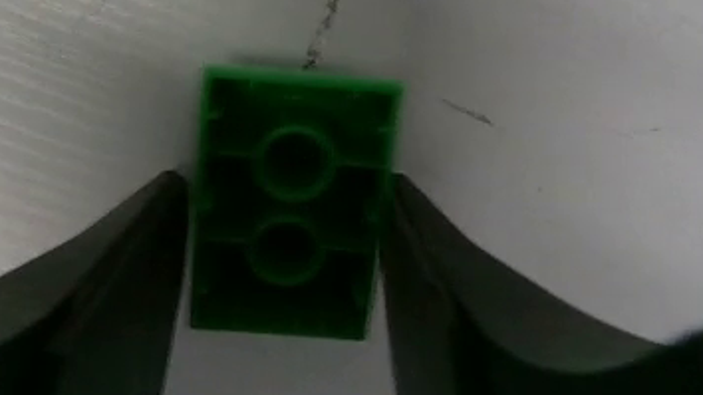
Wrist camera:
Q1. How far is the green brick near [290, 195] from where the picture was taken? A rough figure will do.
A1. Approximately 13 centimeters.

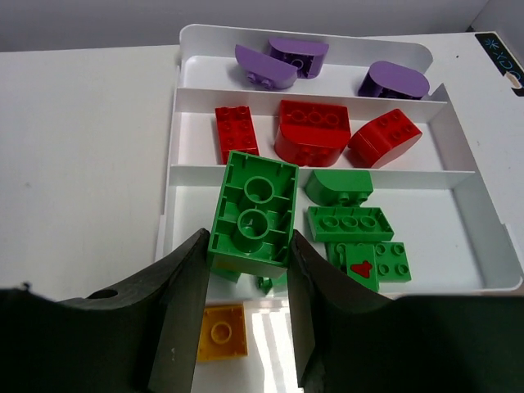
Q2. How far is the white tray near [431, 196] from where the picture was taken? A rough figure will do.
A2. Approximately 30 centimeters.

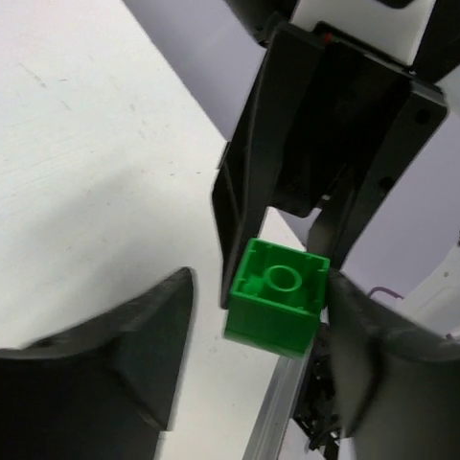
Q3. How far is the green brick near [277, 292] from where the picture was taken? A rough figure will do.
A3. Approximately 13 centimeters.

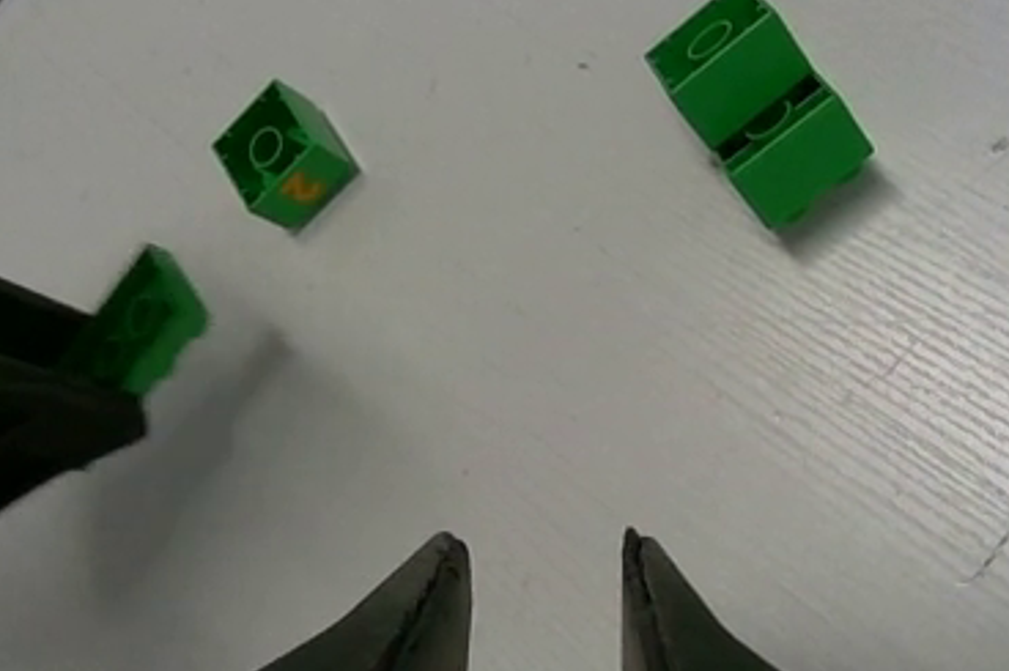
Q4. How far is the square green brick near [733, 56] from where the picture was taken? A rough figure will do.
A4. Approximately 26 centimeters.

